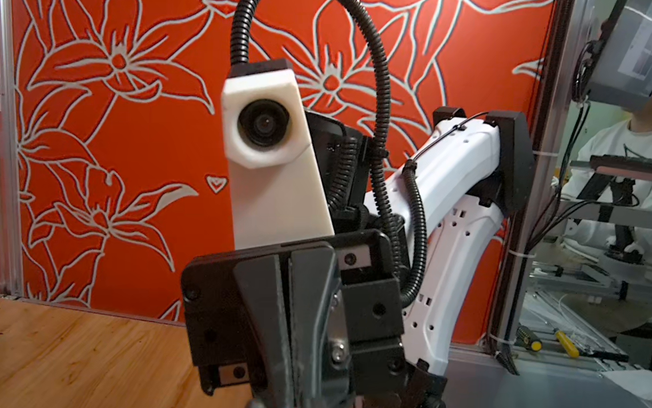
Query: As seen in the photo, which lies farther from the camera: point [153, 114] or point [73, 344]?
[A] point [73, 344]
[B] point [153, 114]
Result: [B] point [153, 114]
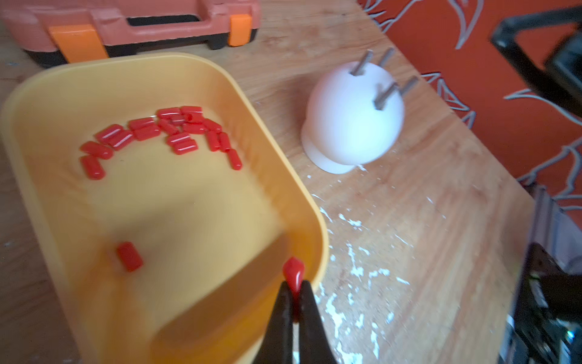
Query: As seen in the photo, which lies farther from the camera: point [235, 222] or point [185, 23]?
[A] point [185, 23]
[B] point [235, 222]
Result: [A] point [185, 23]
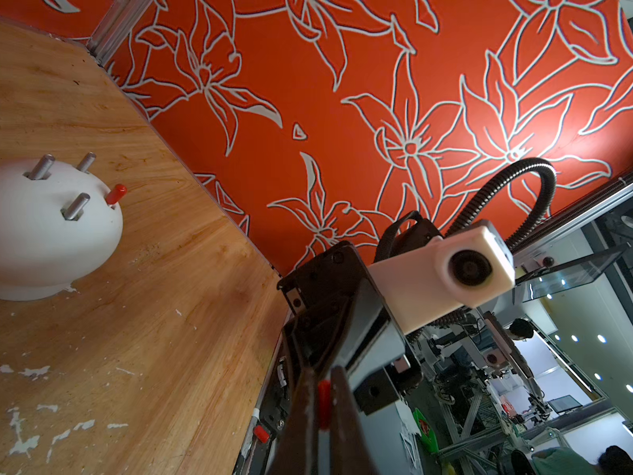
Query: As seen in the photo, which lies farther from the camera: point [275, 147] or the red cap seen at [116, 194]?
[A] the red cap seen at [116, 194]
[B] point [275, 147]
Result: [B] point [275, 147]
